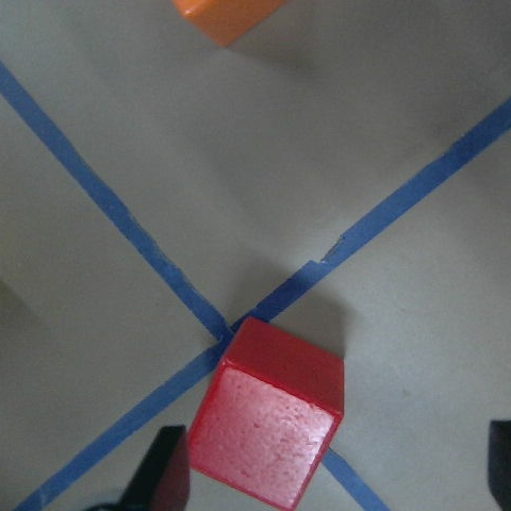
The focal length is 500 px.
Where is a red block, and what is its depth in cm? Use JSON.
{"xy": [268, 419], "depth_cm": 18.2}
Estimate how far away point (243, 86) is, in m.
0.207
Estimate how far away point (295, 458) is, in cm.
18.4
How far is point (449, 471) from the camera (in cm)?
23.1
